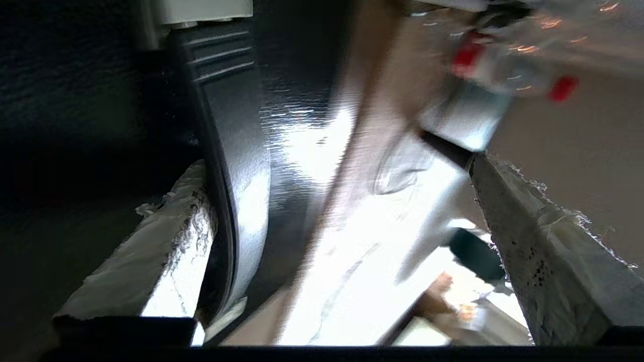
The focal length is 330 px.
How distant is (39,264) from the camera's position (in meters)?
0.240

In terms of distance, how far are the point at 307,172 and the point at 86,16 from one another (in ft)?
1.035

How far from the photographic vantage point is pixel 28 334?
0.266 metres

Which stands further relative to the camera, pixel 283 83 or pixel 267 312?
pixel 267 312

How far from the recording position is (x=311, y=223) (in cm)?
56.5

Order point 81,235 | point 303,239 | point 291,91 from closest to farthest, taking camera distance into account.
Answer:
1. point 81,235
2. point 291,91
3. point 303,239

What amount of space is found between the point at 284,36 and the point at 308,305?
26.39 inches

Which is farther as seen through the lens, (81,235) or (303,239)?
(303,239)

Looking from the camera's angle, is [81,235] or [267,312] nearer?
[81,235]

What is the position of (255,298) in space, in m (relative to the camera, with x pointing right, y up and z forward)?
(-0.115, -0.196, 0.549)

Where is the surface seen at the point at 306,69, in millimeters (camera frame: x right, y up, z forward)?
(-18, 122, 347)

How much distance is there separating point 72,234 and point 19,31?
5.77 inches

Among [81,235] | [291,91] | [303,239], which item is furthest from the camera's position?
[303,239]

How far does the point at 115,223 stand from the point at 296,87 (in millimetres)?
215

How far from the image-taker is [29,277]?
0.240m

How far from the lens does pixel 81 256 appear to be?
0.261 metres

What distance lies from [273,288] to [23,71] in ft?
1.636

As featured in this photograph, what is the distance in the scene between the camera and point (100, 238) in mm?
266

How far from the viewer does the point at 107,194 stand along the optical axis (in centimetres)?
24.9

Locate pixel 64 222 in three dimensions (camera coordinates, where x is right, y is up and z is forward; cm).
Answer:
(-19.0, -2.9, 23.6)

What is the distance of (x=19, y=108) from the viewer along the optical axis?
182mm

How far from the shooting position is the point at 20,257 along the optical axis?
227 mm

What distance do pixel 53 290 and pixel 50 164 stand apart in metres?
0.118
